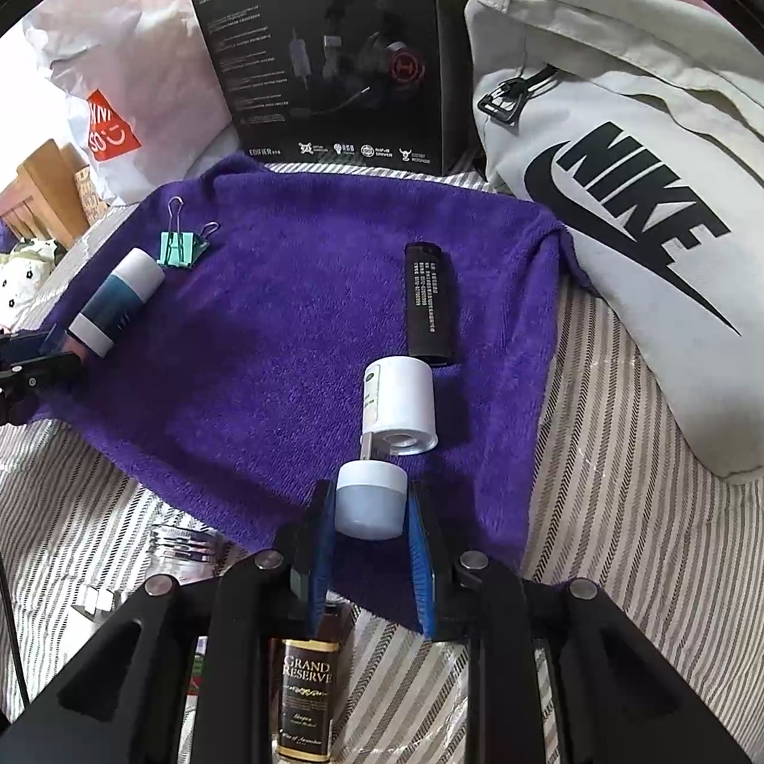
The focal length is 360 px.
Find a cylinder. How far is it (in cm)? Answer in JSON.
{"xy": [398, 383], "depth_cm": 13.5}
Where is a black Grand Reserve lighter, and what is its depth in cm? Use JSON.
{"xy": [310, 664], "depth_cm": 11.0}
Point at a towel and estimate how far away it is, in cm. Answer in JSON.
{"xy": [224, 399], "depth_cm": 17.4}
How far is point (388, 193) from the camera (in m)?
0.197
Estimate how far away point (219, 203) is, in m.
0.242
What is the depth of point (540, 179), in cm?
16.2
